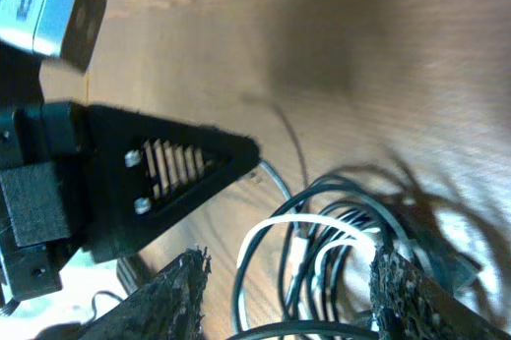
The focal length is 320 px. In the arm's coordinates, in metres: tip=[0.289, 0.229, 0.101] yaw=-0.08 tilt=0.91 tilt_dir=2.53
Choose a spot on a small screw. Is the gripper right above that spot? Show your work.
Small screw: pixel (143, 202)
Spot straight below the gripper: (434, 225)
Offset right in the image ≈ -0.071 m
Offset up in the image ≈ 0.016 m
Image right, in the arm's axes = (cos(yaw), sin(yaw)) = (cos(-0.08), sin(-0.08)) = (0.997, -0.080)
Image up, in the arm's axes = (-sin(yaw), cos(yaw)) = (0.080, 0.997)
Move = offset right × image right + offset up × image up = -0.071 × (0.997, -0.080) + 0.016 × (0.080, 0.997) = (-0.070, 0.022) m
New position = tip + move = (0.289, 0.229) + (-0.070, 0.022) = (0.219, 0.251) m
Distance to move = √((-0.070)² + 0.022²) = 0.073 m
Lined up (within 0.02 m)? 0.073 ≥ 0.02, so no
